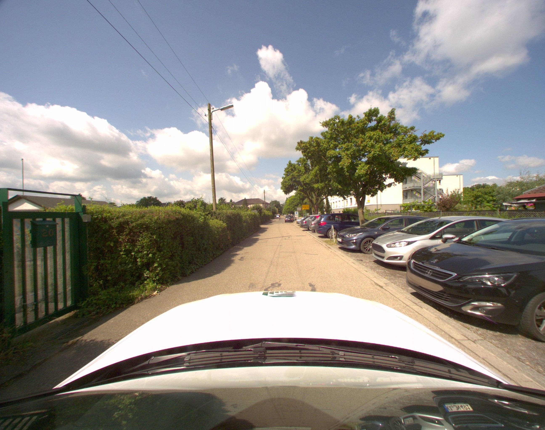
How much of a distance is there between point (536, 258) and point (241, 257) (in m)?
6.77

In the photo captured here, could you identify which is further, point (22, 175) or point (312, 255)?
point (22, 175)

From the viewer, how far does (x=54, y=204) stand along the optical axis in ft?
42.0

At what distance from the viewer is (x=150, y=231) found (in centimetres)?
435

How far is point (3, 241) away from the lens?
8.79 feet

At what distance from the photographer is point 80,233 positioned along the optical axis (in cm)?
369

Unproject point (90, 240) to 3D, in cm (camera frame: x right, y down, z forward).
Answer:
(-353, 49, 389)

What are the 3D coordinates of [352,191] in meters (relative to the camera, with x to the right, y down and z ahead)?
(3.98, -1.16, 10.66)

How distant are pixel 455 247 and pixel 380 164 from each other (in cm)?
724

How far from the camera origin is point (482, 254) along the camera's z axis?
298 cm

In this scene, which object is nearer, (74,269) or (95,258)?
(74,269)

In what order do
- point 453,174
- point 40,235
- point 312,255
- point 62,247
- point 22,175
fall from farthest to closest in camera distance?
point 453,174, point 22,175, point 312,255, point 62,247, point 40,235

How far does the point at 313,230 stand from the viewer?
17.4 metres

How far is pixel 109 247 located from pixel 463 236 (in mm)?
7261

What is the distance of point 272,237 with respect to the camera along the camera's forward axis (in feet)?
46.5

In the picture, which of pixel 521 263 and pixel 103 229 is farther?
pixel 103 229

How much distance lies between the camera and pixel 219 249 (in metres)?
8.44

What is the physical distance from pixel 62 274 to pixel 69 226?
813mm

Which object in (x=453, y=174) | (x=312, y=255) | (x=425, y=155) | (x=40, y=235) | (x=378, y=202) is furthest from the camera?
(x=453, y=174)

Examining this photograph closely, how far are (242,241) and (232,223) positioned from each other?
238 centimetres

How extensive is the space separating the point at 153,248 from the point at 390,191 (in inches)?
1697

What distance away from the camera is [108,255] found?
4.31 metres

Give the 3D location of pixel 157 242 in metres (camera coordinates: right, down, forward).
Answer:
(-2.62, 0.62, 4.49)
